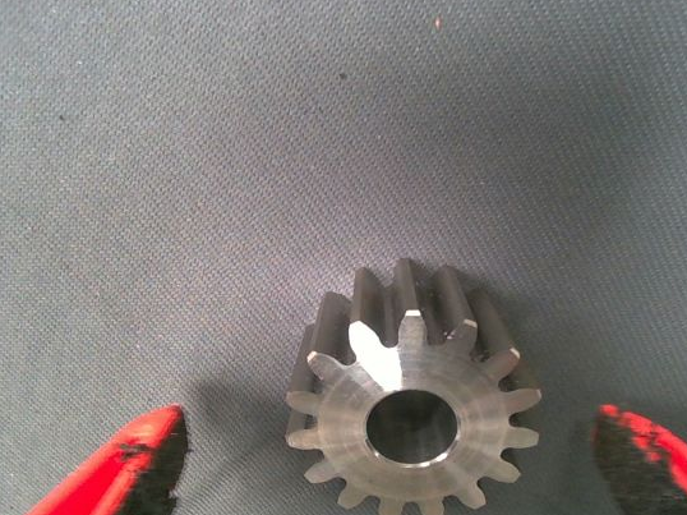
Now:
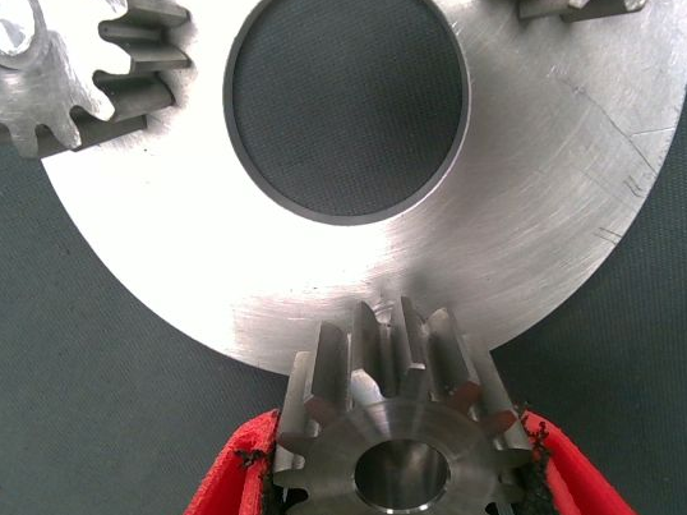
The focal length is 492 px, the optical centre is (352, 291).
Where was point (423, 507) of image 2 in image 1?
moved
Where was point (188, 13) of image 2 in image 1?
out of view
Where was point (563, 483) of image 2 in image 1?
on the gripper
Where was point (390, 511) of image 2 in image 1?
moved
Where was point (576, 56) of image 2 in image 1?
out of view
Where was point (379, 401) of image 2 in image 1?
moved
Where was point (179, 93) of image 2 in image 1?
out of view
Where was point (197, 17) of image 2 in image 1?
out of view
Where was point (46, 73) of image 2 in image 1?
out of view
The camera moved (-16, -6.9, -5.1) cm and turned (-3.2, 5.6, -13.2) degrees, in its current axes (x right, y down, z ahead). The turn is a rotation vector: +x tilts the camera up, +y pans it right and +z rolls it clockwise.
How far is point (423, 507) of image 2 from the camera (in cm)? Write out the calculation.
In image 1: it moved, so can't triangulate
Depth by eye ≈ 8.1 cm
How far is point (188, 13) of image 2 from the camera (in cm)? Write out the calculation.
In image 1: out of view, so can't triangulate
Depth by eye ≈ 9.2 cm
